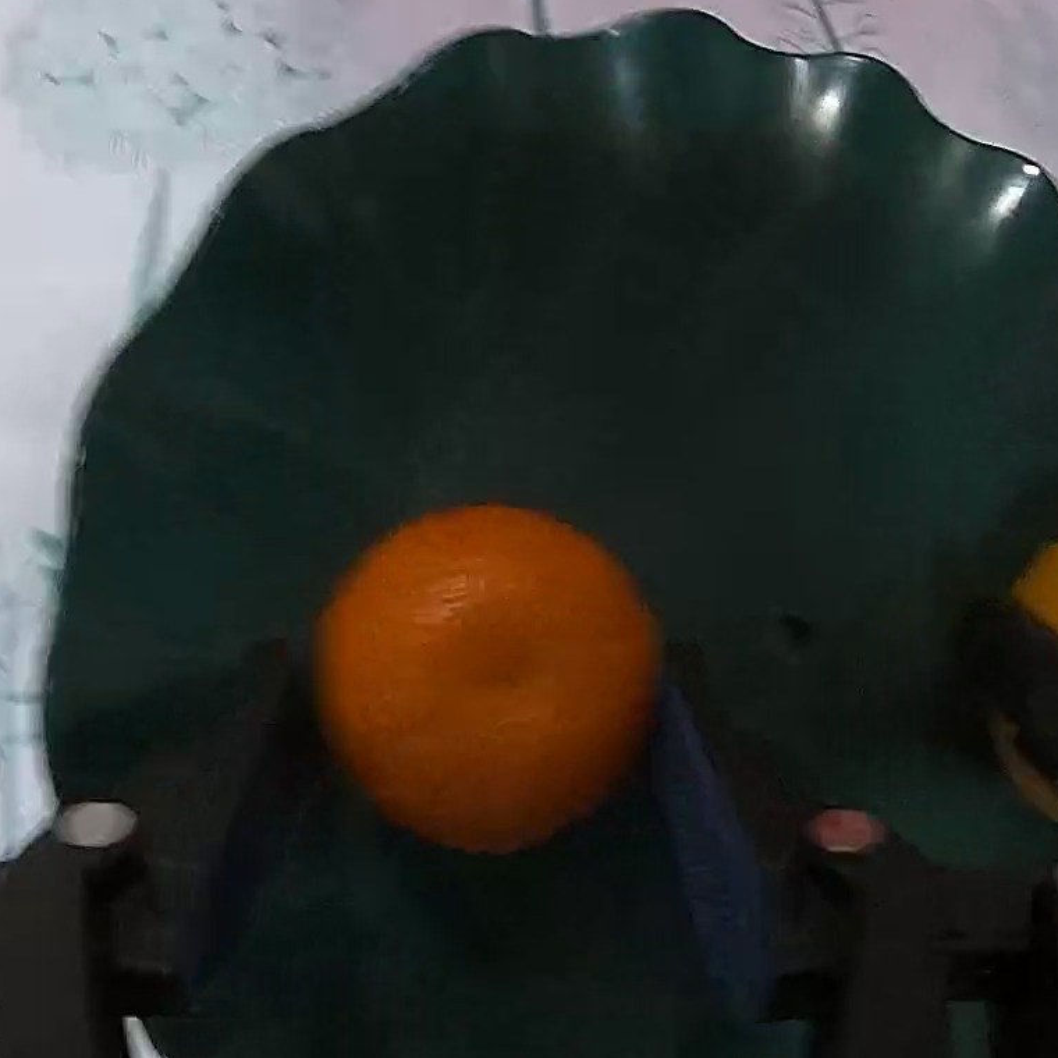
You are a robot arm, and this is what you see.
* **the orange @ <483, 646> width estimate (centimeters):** 4.3
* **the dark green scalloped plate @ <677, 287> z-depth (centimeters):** 15.6
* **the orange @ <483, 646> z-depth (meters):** 0.098
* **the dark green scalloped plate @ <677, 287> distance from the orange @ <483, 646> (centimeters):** 8.8
